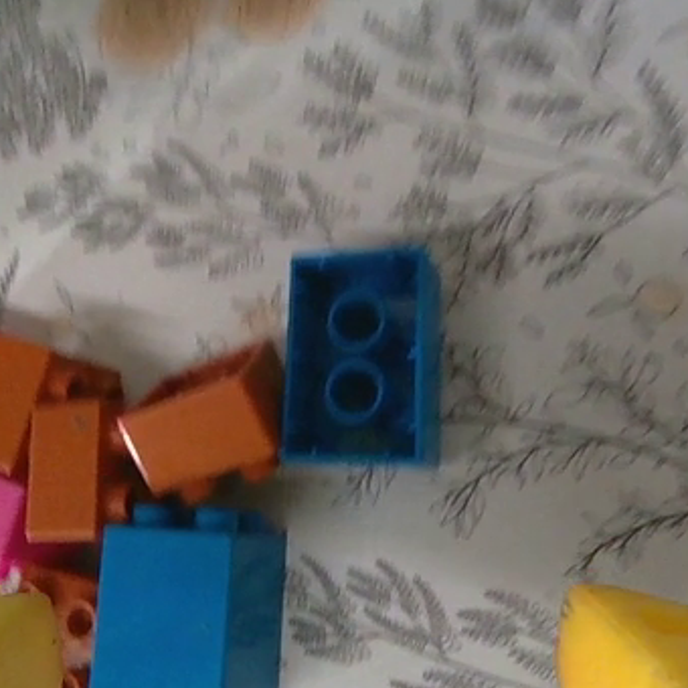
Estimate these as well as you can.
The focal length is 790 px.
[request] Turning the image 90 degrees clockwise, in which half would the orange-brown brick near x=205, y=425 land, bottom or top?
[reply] top
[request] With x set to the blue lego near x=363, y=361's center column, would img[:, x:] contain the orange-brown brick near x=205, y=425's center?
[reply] no
